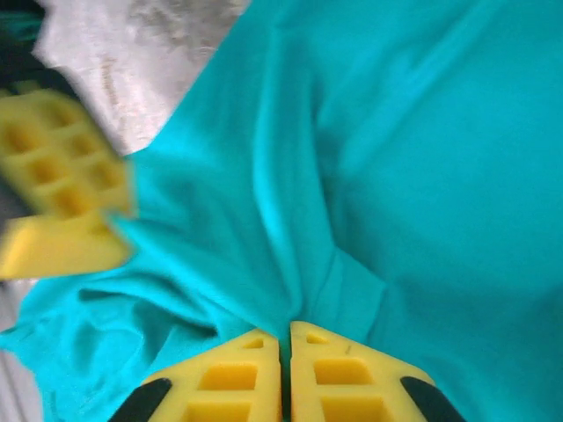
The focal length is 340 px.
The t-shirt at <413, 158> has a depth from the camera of 15.7 cm.
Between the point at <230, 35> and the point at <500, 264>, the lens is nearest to the point at <500, 264>.
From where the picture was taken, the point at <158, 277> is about 19.1 cm away.
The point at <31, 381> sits 27.0 cm from the camera.
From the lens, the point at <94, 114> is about 12.9 cm away.
